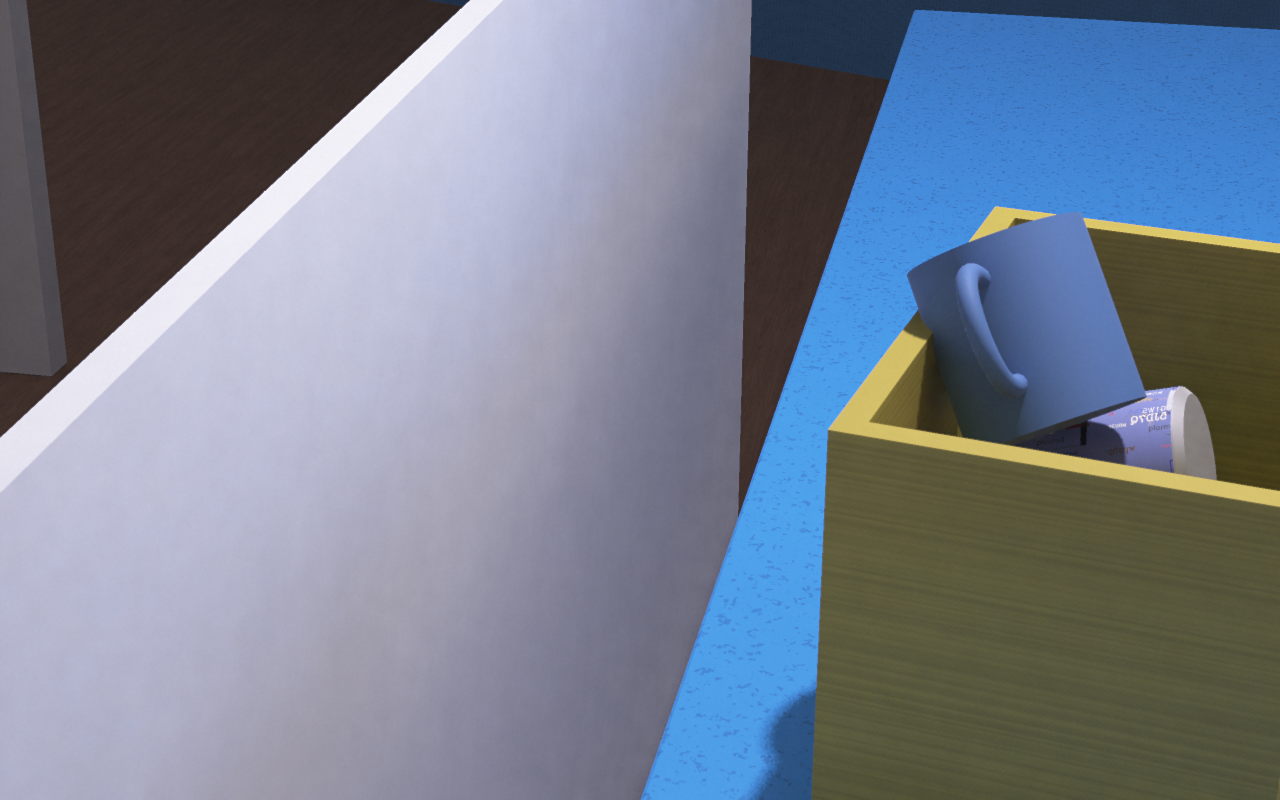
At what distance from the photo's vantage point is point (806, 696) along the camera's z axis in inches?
45.19

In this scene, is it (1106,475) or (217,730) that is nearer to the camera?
(1106,475)

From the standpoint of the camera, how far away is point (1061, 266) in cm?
99.7

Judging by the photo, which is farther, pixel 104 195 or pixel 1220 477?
pixel 104 195

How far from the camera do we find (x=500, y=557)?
1.513 m

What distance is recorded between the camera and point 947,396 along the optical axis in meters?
1.077

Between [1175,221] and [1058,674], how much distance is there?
94.5cm

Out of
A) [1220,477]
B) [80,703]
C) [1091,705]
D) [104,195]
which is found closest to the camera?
[80,703]

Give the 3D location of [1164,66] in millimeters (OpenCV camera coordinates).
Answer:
(525, -334, 2213)

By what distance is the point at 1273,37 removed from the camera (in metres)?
2.313

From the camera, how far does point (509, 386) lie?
1495 mm

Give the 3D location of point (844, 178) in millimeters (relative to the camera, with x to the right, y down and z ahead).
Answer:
(418, -453, 4519)

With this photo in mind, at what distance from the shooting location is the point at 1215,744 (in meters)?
0.918

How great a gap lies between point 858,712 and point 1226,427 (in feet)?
1.018

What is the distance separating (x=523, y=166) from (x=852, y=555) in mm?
601

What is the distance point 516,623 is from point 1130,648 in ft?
2.384

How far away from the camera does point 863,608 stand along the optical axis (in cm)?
95.6

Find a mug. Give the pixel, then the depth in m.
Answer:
[1026, 331], 0.991 m
